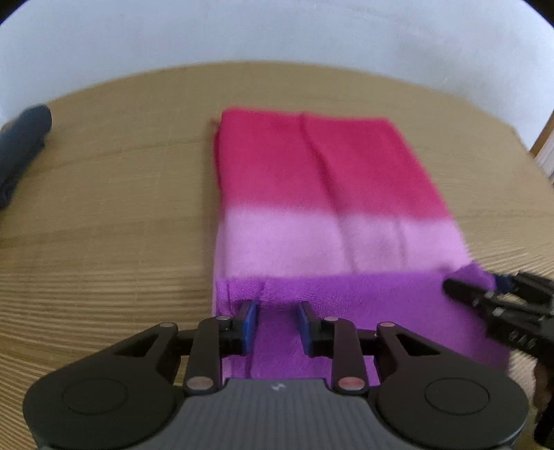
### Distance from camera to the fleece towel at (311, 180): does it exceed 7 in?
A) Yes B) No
A)

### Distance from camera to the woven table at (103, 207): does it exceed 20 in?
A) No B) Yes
A)

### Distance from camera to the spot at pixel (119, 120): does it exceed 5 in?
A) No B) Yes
B)

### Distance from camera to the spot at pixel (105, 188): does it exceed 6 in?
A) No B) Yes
B)

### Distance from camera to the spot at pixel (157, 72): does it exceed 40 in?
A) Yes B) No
B)

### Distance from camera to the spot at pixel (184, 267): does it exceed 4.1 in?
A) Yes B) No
A)

